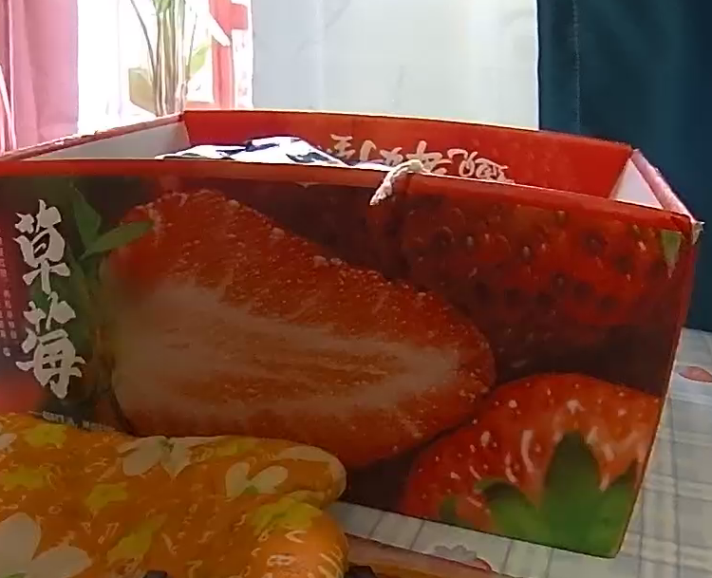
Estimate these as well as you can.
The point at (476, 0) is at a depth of 199 centimetres.
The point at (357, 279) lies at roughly 24 centimetres from the camera.
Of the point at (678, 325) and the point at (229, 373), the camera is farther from the point at (229, 373).
